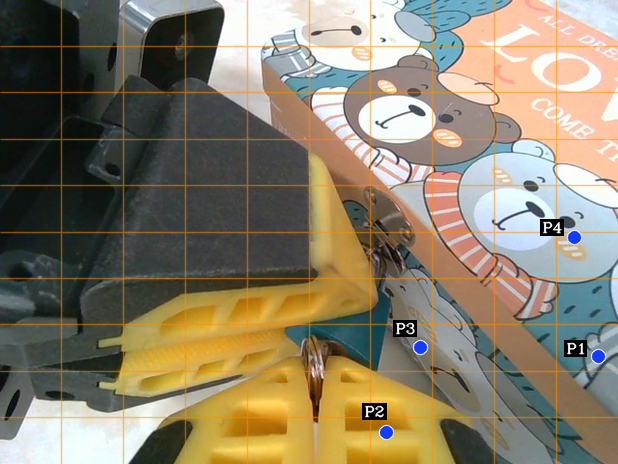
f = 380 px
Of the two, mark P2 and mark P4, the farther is mark P4.
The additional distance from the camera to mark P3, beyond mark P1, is 58 millimetres.
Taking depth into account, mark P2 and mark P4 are 77 millimetres apart.
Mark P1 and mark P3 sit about 64 millimetres from each other.
